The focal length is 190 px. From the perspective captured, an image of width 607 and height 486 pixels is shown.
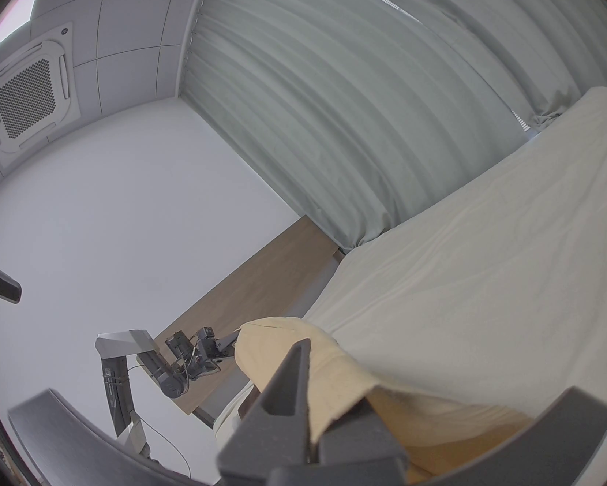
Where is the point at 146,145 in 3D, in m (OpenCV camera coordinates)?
(-1.345, -0.821, 1.222)

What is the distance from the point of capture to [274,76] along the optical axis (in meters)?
1.012

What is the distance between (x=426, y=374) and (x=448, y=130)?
3.380 feet

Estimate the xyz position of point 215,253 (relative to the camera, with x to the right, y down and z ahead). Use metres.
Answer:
(-0.566, 0.069, 1.161)

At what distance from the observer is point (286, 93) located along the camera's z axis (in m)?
1.039

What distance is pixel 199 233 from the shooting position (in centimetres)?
117.4

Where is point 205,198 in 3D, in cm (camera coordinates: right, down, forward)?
(-72.6, -33.0, 130.1)

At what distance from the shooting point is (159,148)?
1.272 metres

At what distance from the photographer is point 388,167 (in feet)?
3.283

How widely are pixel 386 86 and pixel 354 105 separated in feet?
0.675

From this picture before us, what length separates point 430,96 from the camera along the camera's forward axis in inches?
25.59

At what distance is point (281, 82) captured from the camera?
3.342 feet

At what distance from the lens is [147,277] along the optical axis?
2.968 ft

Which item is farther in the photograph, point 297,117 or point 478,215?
point 297,117

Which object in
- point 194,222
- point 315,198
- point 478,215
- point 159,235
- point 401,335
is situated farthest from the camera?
point 315,198

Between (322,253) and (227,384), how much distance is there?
1.066 metres

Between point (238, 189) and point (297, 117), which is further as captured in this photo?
point (238, 189)

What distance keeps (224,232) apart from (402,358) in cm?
122.4

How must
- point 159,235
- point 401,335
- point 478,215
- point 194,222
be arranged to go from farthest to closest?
point 194,222 > point 159,235 > point 478,215 > point 401,335

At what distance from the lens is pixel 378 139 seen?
3.069ft

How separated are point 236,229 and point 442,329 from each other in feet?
4.196

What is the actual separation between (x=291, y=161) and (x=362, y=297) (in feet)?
3.577

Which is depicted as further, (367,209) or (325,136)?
(367,209)
